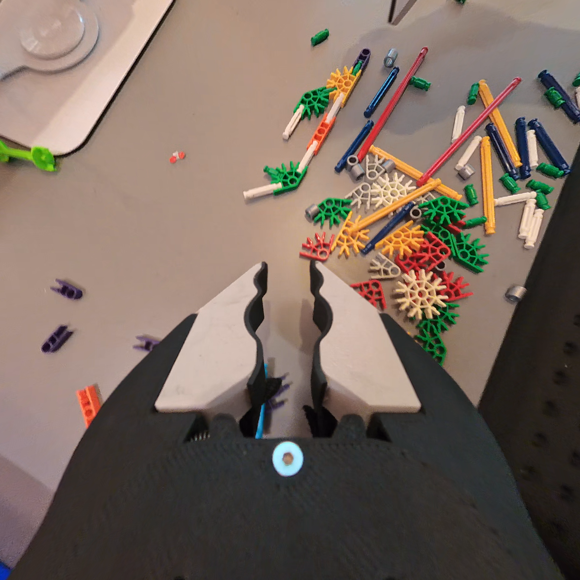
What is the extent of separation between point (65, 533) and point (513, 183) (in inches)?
11.88

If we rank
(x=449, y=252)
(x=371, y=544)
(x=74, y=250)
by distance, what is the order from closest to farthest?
(x=371, y=544)
(x=449, y=252)
(x=74, y=250)

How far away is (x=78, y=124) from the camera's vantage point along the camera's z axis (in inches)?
8.93

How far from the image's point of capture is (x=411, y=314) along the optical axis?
0.18 m

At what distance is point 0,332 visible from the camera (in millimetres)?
203

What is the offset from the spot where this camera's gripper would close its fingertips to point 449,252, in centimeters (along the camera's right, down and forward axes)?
(12.0, -1.3, 3.1)

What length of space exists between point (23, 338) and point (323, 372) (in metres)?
0.27

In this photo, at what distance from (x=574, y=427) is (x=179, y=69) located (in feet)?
1.40

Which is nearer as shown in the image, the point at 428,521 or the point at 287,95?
the point at 428,521

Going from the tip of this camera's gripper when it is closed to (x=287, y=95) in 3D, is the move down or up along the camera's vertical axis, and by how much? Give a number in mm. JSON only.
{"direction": "up", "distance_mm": 167}

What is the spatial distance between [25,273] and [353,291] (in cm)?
27.7

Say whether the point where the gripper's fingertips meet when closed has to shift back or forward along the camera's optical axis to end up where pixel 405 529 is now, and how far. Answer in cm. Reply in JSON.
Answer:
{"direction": "back", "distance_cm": 11.1}

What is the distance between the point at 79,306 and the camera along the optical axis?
20.4 cm

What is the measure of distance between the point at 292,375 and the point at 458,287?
145mm

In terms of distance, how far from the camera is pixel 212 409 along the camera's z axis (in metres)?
0.06

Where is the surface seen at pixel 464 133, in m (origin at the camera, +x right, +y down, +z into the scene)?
(0.145, -0.131, 0.203)

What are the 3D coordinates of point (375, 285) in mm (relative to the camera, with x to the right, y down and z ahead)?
(69, -4, 197)

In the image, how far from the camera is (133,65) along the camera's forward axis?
0.786ft

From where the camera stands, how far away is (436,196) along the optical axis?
0.676ft

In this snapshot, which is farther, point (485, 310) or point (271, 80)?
point (271, 80)

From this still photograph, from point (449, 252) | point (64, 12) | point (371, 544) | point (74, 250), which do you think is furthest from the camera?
point (64, 12)

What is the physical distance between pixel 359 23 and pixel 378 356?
0.33 metres

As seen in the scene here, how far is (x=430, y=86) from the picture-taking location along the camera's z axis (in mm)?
223

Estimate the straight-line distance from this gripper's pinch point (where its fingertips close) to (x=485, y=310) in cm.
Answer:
16.1

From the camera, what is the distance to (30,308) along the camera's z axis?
0.673 ft

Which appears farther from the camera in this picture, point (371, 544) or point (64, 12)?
point (64, 12)

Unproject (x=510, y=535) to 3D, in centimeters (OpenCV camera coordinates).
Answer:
(3.9, 4.3, 4.3)
